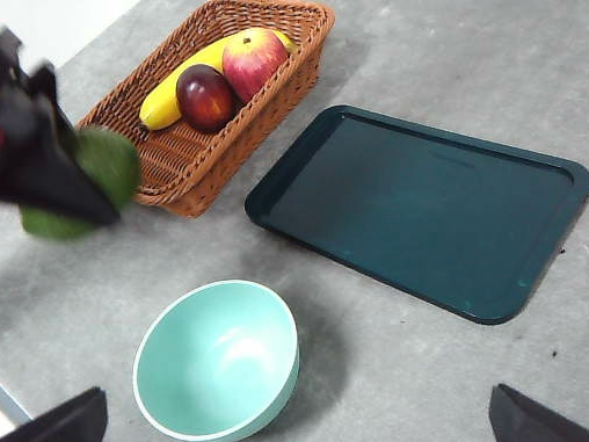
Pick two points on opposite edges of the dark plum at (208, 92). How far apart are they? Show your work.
Actual size ≈ 6.1 cm
Edge pixels: (183, 118), (224, 77)
Size in pixels = sqrt((224 - 183)^2 + (118 - 77)^2) = 58 px
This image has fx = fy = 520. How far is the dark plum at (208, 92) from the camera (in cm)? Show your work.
Depth = focal length * actual size / size in pixels = 520 * 6.1 / 58 = 54.7 cm
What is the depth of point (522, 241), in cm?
40.2
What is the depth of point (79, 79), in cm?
75.3
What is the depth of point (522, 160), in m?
0.444
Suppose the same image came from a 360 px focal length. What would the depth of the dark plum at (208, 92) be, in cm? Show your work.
Depth = focal length * actual size / size in pixels = 360 * 6.1 / 58 = 37.9 cm
